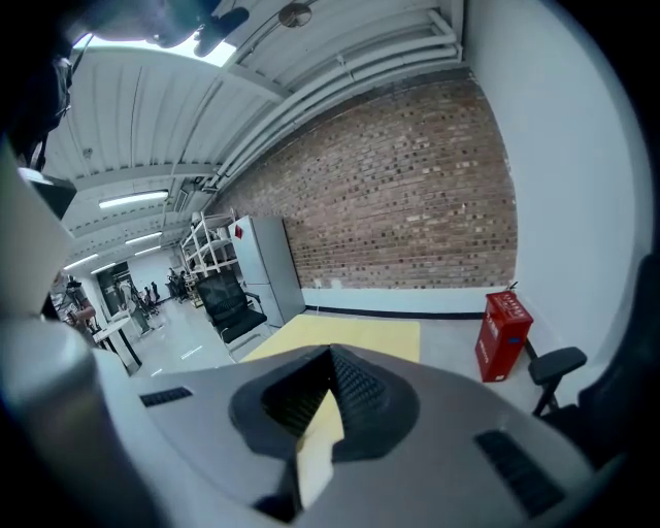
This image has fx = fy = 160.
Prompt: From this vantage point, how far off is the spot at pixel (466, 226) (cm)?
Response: roughly 109.4 centimetres

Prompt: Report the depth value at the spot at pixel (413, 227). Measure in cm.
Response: roughly 133.6 centimetres

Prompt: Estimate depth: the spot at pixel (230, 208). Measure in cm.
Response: roughly 247.3 centimetres

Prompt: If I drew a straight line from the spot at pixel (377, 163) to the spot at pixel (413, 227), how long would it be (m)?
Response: roughly 0.689 metres

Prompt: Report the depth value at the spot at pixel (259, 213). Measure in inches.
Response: roughly 88.0 inches

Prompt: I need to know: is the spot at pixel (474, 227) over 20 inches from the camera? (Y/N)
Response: Y

